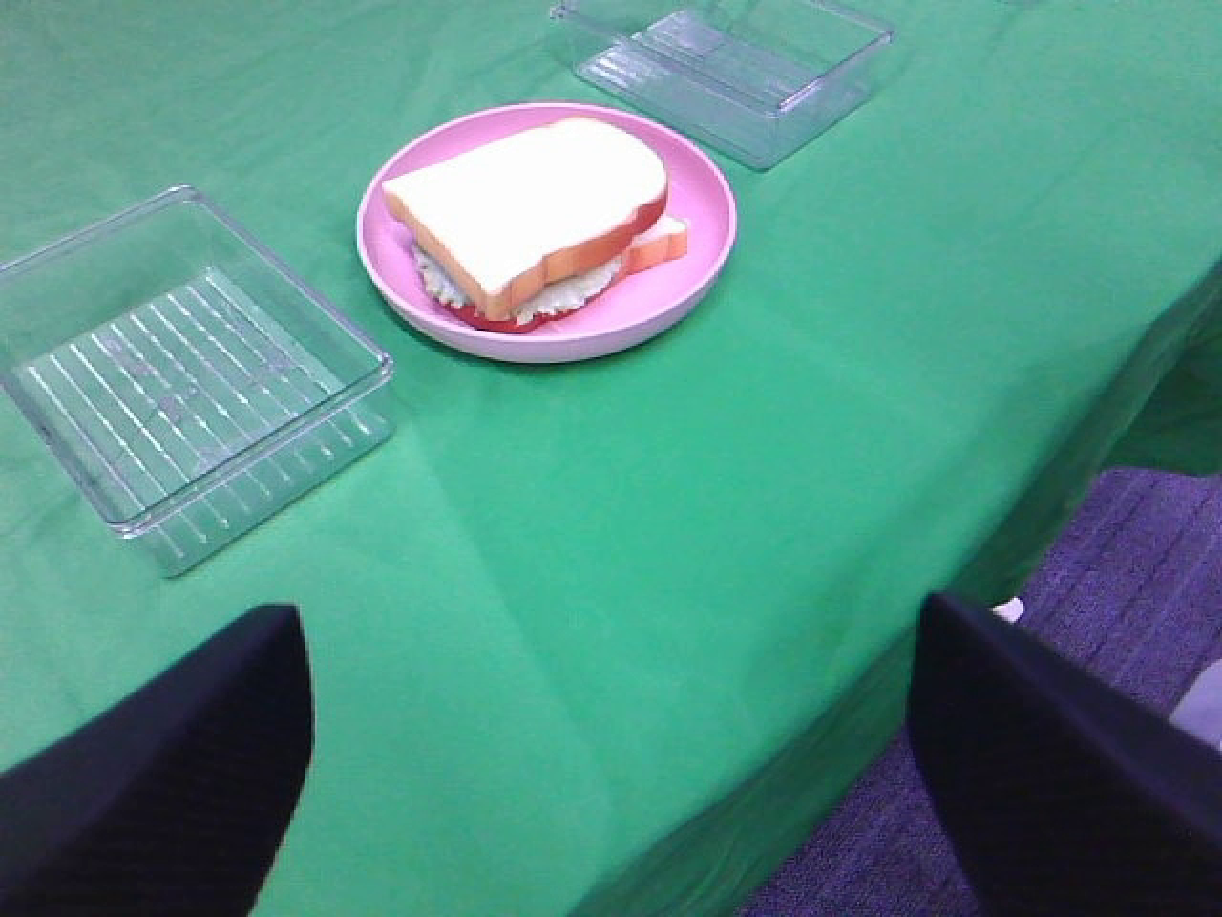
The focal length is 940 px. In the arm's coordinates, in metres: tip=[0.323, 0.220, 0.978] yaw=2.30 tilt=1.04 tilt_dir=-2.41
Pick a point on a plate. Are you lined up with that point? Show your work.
Plate: pixel (655, 297)
Where the gripper would land, going straight down: below the picture
Error right in the picture ≈ 0.031 m
Error up in the picture ≈ 0.325 m
Picture right, in the arm's axes = (cos(yaw), sin(yaw)) = (cos(2.30), sin(2.30)) = (-0.666, 0.746)
Picture up, in the arm's axes = (-sin(yaw), cos(yaw)) = (-0.746, -0.666)
Move = error right × picture right + error up × picture up = 0.031 × (-0.666, 0.746) + 0.325 × (-0.746, -0.666) = (-0.263, -0.193) m
Goal = tip + move = (0.323, 0.220) + (-0.263, -0.193) = (0.060, 0.027) m
Distance to move = √((-0.263)² + (-0.193)²) = 0.326 m
Lined up (within 0.02 m)? 0.326 ≥ 0.02, so no
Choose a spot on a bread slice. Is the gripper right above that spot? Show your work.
Bread slice: pixel (531, 209)
Where the gripper would land, going straight down: below the picture
Error right in the picture ≈ -0.036 m
Error up in the picture ≈ 0.345 m
Picture right, in the arm's axes = (cos(yaw), sin(yaw)) = (cos(2.30), sin(2.30)) = (-0.666, 0.746)
Picture up, in the arm's axes = (-sin(yaw), cos(yaw)) = (-0.746, -0.666)
Move = error right × picture right + error up × picture up = -0.036 × (-0.666, 0.746) + 0.345 × (-0.746, -0.666) = (-0.233, -0.257) m
Goal = tip + move = (0.323, 0.220) + (-0.233, -0.257) = (0.090, -0.037) m
Distance to move = √((-0.233)² + (-0.257)²) = 0.347 m
Lined up (within 0.02 m)? 0.347 ≥ 0.02, so no
